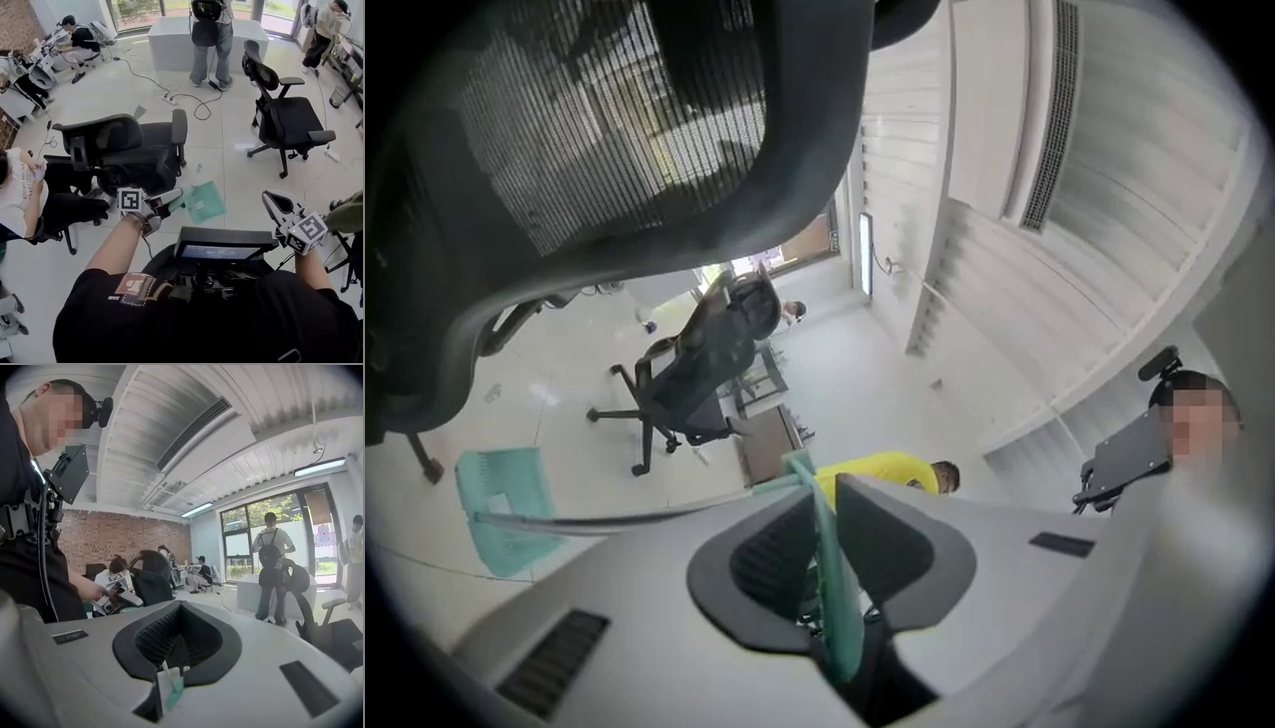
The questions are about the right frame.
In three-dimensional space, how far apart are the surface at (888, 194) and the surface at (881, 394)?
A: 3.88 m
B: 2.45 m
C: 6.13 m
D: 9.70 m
A

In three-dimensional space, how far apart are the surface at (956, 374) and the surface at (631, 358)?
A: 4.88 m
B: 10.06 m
A

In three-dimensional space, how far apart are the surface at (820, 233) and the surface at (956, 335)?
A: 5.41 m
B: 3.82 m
B

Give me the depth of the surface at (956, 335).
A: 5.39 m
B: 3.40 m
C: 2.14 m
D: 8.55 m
B

